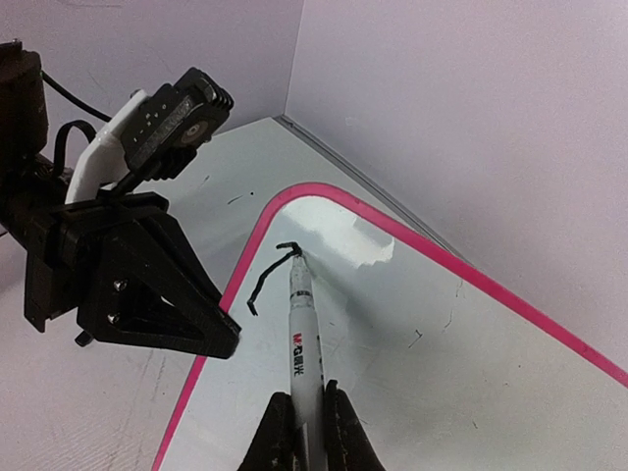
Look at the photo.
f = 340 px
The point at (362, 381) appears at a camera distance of 15 cm.
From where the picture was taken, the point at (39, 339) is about 29 cm away.
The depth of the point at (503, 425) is 13 cm.
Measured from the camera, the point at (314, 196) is 14 cm away.
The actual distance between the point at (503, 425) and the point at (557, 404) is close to 3 cm.
